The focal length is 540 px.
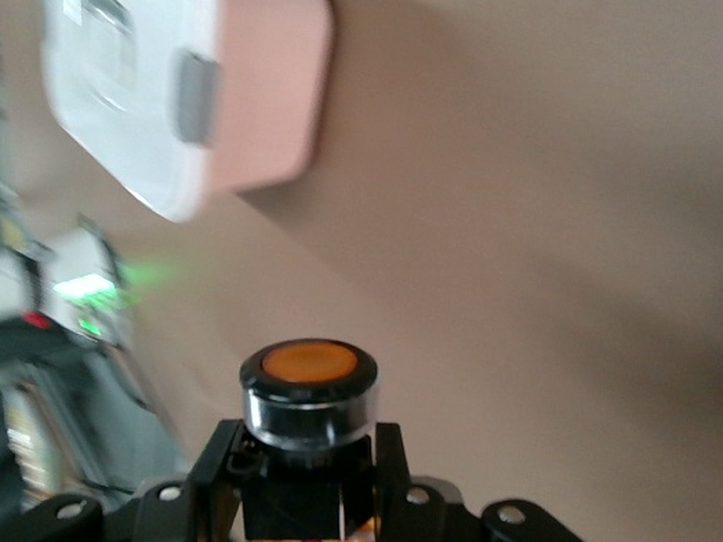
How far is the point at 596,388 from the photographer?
373 mm

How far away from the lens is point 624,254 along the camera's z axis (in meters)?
0.34

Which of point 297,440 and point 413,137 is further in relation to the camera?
point 413,137

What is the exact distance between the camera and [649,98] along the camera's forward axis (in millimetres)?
314

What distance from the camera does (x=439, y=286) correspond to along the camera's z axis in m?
0.45

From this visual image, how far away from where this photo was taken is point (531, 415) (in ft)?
1.36

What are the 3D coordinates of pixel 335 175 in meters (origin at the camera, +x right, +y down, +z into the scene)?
(-0.025, -0.092, 0.514)

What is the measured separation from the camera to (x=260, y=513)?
0.13 metres

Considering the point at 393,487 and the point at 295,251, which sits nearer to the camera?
the point at 393,487

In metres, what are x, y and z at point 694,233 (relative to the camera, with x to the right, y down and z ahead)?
(0.193, -0.022, 0.312)

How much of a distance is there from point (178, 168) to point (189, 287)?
1.287 ft

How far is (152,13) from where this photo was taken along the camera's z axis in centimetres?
39.9

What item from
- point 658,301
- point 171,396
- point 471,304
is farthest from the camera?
point 171,396

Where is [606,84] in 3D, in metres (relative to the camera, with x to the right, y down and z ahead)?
(0.151, -0.115, 0.329)

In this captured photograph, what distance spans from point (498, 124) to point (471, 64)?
0.05 meters

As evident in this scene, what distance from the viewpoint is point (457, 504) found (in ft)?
0.41

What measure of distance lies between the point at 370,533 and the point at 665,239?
0.904 ft

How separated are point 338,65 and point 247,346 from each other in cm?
37.8

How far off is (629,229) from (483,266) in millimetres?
111

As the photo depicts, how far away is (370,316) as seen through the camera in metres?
0.52

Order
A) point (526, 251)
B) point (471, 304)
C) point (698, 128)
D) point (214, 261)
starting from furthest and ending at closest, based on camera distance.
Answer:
point (214, 261) → point (471, 304) → point (526, 251) → point (698, 128)

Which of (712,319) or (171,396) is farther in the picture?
(171,396)

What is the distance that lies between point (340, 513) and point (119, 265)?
954 mm
